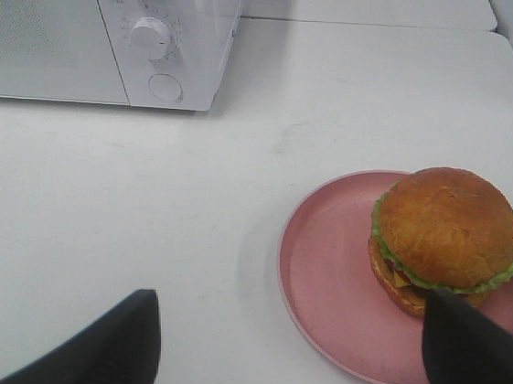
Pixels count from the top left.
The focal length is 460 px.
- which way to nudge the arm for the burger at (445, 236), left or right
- Right, no doubt.
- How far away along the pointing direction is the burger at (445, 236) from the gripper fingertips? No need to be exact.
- 8 inches from the fingertips.
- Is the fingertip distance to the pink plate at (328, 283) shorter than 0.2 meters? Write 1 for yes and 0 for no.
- 0
